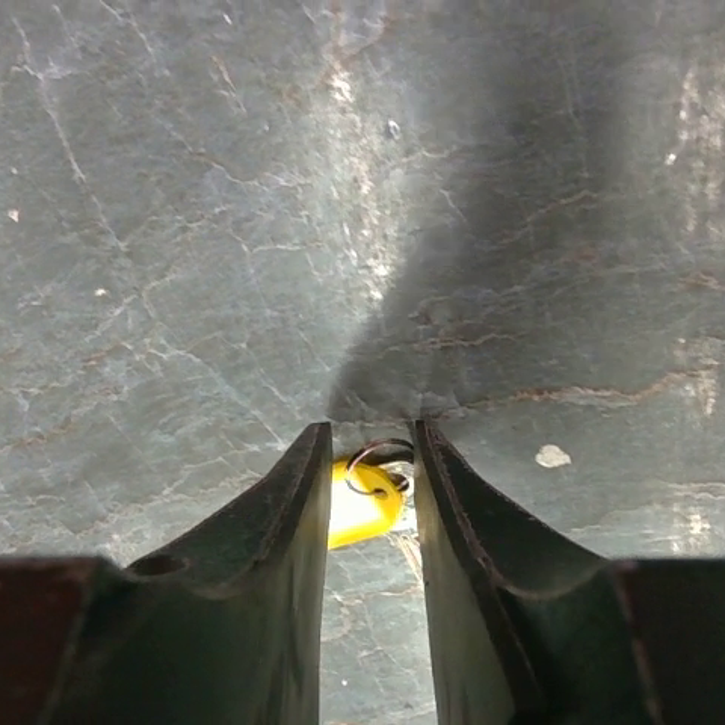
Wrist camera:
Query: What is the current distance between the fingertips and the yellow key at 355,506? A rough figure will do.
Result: 2cm.
